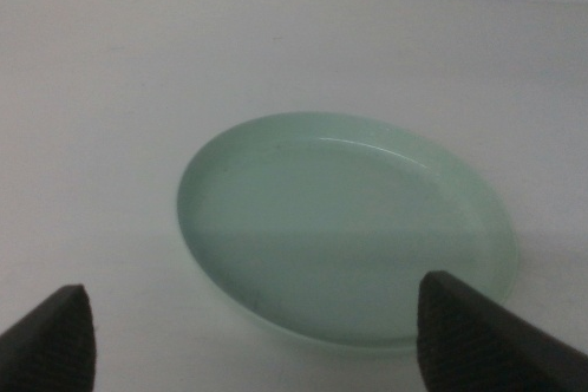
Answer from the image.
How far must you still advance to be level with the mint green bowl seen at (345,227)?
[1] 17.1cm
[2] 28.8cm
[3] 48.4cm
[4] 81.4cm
1
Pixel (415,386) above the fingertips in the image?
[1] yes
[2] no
2
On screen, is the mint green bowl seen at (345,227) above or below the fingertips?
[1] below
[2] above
2
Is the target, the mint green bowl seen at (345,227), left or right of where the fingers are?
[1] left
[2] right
2
